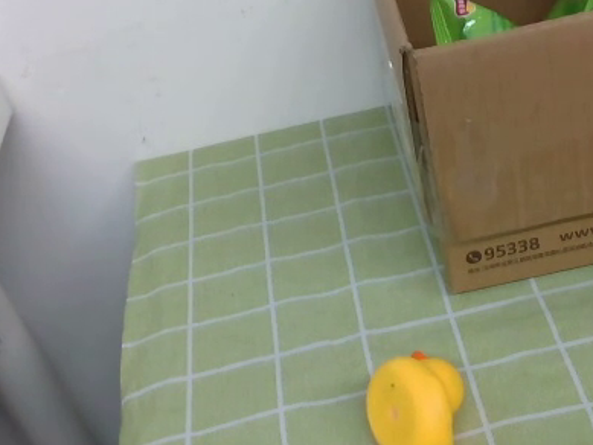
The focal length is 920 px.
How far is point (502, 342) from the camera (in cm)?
46.9
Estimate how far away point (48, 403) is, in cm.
68.3
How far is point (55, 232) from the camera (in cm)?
68.2
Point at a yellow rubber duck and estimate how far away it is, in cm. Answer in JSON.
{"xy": [416, 407], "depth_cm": 41.1}
